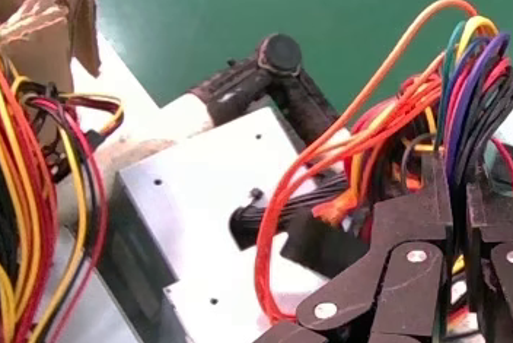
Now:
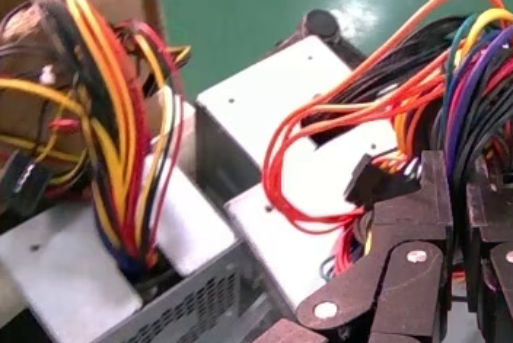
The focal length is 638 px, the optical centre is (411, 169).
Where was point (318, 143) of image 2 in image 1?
[242, 245]
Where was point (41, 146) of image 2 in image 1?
out of view
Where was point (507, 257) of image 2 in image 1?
on the gripper
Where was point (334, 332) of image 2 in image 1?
on the gripper
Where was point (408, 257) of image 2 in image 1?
on the gripper
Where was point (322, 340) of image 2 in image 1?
on the gripper
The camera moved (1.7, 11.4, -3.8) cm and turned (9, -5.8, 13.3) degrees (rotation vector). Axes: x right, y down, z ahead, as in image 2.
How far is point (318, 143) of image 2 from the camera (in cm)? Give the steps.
Same point in image 1: (242, 245)
Lens distortion: small
Corrected for the turn = (242, 245) rotated by (-9, 5.8, -13.3) degrees = (338, 377)
Parallax in y = 377 − 143 = 234 px
Pixels from centre = 377 − 169 = 208 px
Depth = (focal length × move down − pixels from centre × move ahead) ÷ parallax = (638 × 11.4 − 208 × (-3.8)) ÷ 234 = (7273.2 − (-790.4)) ÷ 234 = 8063.6 ÷ 234 = 34.5 cm
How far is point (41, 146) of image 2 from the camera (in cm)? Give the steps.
Same point in image 1: out of view, so can't triangulate
Depth ≈ 29.8 cm
